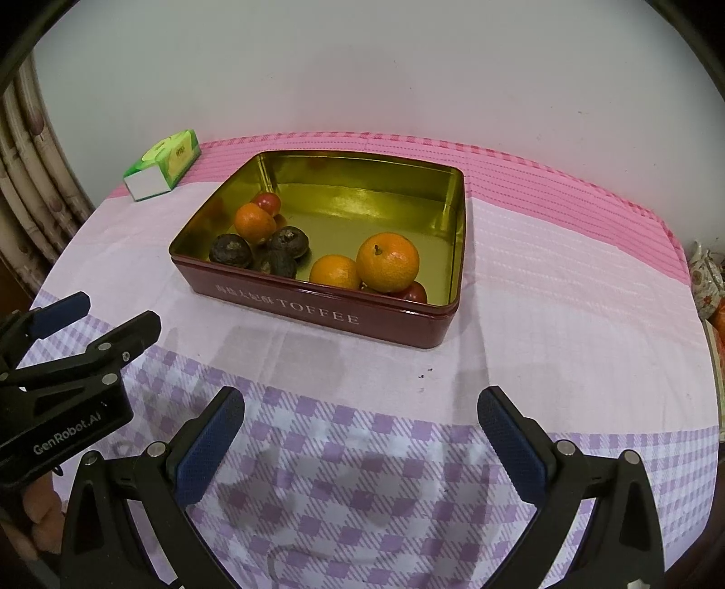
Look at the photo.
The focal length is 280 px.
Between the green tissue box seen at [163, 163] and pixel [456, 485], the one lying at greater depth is the green tissue box seen at [163, 163].
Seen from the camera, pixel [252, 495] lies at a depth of 5.7 in.
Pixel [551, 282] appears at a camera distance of 8.9 in.
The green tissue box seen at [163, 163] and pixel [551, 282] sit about 21.4 in from each other.
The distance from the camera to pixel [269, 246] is 9.3 in.
